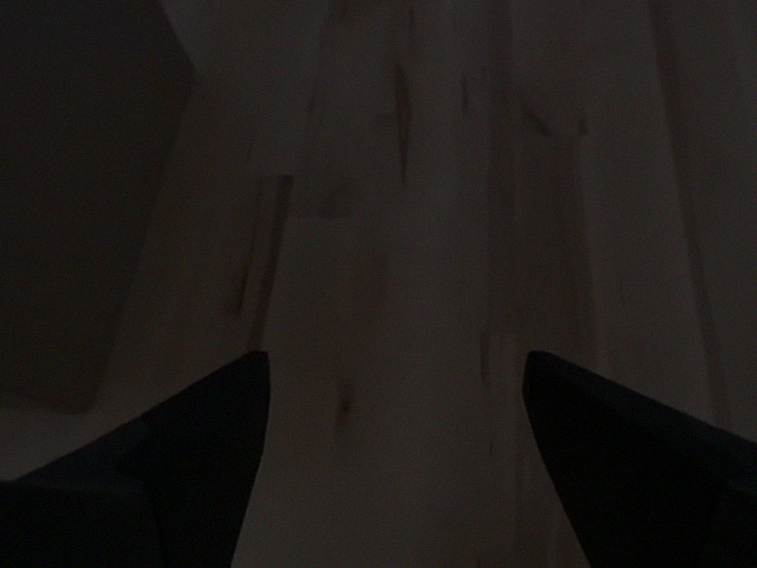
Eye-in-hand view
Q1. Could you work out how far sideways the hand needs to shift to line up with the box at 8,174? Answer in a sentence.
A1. I'd say 15.3 cm left.

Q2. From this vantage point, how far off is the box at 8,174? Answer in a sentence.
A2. I'd say 20.6 cm.

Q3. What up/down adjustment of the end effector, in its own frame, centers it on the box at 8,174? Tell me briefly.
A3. 3.0 cm up in the wrist view.

